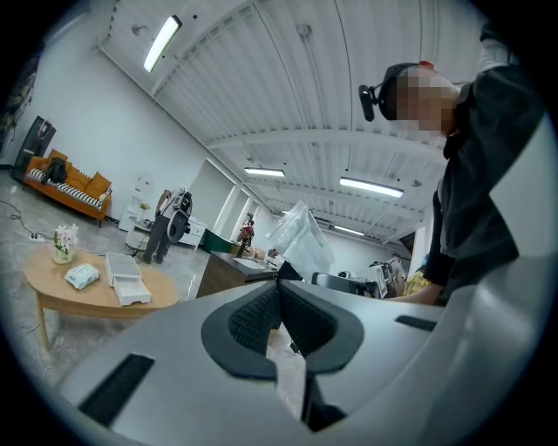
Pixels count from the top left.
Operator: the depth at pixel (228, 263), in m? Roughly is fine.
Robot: Looks like 1.06 m.
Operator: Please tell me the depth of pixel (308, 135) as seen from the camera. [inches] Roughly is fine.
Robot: Pixel (308, 135) sits about 73 in away.
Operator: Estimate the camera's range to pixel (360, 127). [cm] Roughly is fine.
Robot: Roughly 146 cm from the viewpoint.
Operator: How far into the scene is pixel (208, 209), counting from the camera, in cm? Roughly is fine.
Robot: Somewhere near 404 cm.
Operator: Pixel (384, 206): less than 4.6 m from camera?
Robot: Yes.
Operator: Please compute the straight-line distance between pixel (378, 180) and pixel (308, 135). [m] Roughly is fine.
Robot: roughly 1.71 m
